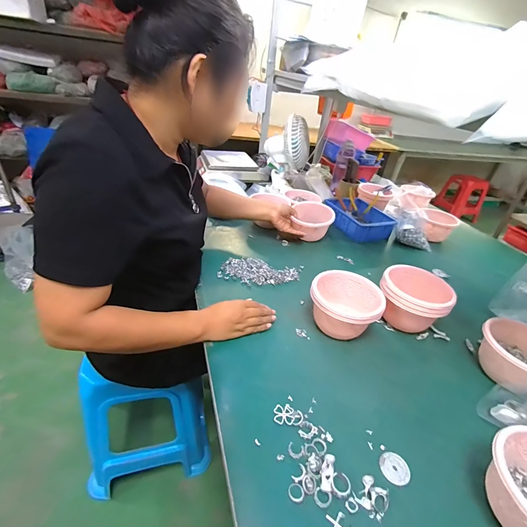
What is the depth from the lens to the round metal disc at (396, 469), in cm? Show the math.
Edges: (394, 453), (394, 485)
Real size parallel to the image plane ≈ 4.8 cm
Size in pixels = 485 − 453 = 32 px
Focal length ≈ 290 px
Distance from the camera = focal length × real size / size in pixels = 290 × 4.8 / 32 = 43.5 cm
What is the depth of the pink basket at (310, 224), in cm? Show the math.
Edges: (291, 219), (334, 219)
Real size parallel to the image plane ≈ 14.9 cm
Size in pixels = 334 − 291 = 43 px
Distance from the camera = focal length × real size / size in pixels = 290 × 14.9 / 43 = 100.5 cm
